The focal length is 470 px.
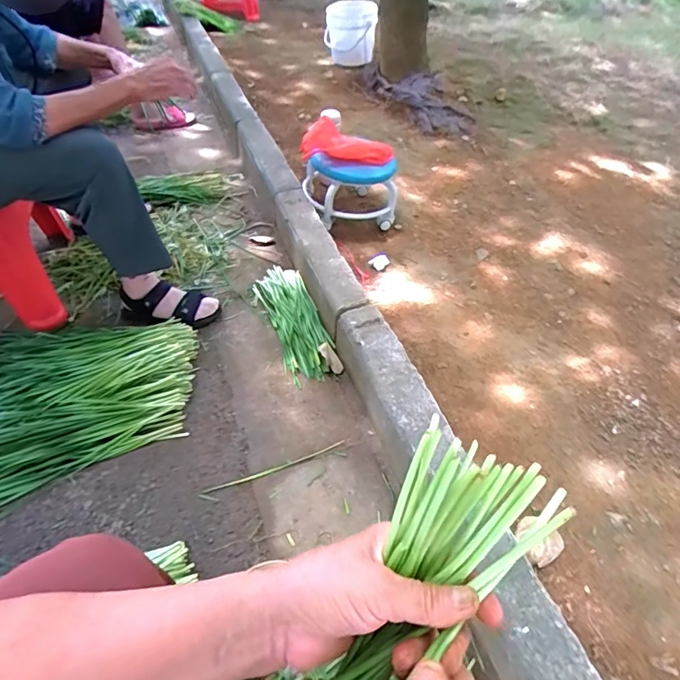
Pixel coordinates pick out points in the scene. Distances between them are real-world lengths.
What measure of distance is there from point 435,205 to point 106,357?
109.1 cm

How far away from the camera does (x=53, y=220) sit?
4.235ft

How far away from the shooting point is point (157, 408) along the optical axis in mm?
925

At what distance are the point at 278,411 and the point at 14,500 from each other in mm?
482

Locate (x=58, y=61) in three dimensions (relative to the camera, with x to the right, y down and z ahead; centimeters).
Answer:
(-62.1, -61.4, 102.6)

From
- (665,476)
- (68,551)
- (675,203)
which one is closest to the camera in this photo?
(68,551)

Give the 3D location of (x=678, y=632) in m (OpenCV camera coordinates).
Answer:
(0.527, 0.455, 0.725)

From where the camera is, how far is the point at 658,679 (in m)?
0.684

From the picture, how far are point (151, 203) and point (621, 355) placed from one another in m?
1.378

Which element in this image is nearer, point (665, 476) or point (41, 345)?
point (665, 476)

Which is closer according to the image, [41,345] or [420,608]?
[420,608]

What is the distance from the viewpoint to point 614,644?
71.1 cm

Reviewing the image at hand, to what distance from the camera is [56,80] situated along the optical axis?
108.9 cm

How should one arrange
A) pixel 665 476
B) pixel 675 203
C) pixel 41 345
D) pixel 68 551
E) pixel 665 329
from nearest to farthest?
pixel 68 551, pixel 665 476, pixel 41 345, pixel 665 329, pixel 675 203

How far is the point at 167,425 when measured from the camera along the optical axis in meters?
0.920

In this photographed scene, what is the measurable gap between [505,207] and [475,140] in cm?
45.1

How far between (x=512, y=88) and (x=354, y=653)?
2.426m

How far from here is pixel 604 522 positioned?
84.5cm

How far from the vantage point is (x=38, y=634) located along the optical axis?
0.814 feet

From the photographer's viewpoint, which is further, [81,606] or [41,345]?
[41,345]

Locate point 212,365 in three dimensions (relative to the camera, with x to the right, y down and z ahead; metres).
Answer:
(-0.284, 0.056, 1.039)

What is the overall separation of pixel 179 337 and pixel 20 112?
0.475m

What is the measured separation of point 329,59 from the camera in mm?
2184
